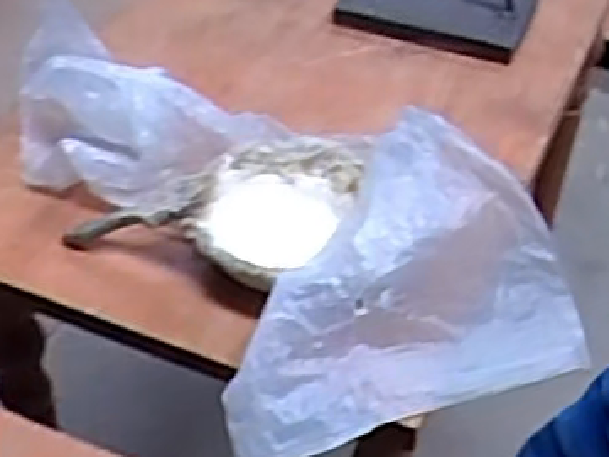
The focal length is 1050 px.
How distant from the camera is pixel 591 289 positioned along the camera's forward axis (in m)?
2.352

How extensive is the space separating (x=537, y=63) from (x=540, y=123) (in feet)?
0.488

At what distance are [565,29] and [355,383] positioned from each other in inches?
29.24

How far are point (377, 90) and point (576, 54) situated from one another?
28.8cm

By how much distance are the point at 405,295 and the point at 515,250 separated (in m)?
0.139

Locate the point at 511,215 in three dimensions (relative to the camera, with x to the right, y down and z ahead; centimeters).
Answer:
(20.4, -1.3, 103.1)

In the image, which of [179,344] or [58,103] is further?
[58,103]

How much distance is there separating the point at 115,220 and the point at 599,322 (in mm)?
1568

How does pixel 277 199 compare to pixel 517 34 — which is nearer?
pixel 277 199

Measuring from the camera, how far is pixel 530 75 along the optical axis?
1.350 meters

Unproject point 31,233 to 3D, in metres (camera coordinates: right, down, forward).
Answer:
(-0.280, 0.005, 1.069)

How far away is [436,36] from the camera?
55.18 inches

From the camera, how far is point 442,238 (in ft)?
3.193

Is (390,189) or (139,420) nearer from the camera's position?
(390,189)

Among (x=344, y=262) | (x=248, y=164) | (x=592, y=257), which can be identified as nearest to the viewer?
(x=344, y=262)

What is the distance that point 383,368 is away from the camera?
3.079 feet

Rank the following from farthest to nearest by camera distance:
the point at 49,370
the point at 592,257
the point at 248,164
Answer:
the point at 592,257
the point at 49,370
the point at 248,164

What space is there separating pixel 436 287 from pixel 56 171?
16.73 inches

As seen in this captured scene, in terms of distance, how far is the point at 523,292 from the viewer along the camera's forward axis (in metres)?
1.023

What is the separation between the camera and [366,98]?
133.0 cm

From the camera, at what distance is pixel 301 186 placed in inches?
43.63

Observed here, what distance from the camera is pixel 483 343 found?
3.229 feet

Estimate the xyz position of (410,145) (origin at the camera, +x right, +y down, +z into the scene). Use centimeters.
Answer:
(10.4, -8.1, 102.8)
